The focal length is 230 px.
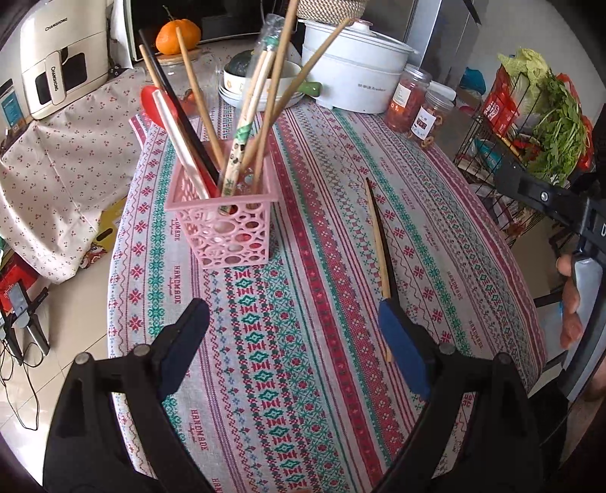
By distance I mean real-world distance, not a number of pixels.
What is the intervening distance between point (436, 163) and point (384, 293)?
32.0 cm

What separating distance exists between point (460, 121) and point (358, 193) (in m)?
2.182

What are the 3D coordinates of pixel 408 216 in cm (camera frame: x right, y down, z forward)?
(15.8, -3.0, 28.9)

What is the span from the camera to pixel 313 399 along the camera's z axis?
0.163m

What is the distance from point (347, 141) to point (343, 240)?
0.662 ft

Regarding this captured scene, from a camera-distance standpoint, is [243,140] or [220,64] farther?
[220,64]

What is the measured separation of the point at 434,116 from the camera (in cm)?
32.7

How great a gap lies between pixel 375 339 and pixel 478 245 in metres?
0.238

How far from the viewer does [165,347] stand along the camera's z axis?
0.230ft

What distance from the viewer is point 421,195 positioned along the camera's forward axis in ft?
1.039

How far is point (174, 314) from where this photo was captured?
19.0 centimetres

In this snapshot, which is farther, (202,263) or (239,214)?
(202,263)

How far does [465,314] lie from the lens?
0.214m

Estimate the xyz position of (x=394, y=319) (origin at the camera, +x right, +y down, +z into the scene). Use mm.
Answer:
(45, 35, 91)

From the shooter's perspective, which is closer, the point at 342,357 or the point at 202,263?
the point at 342,357

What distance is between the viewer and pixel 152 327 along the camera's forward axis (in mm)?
179

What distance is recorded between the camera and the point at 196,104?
378 mm

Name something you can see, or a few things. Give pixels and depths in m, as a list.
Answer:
- red spatula (149, 106): 0.137 m
- pink utensil basket (224, 220): 0.162 m
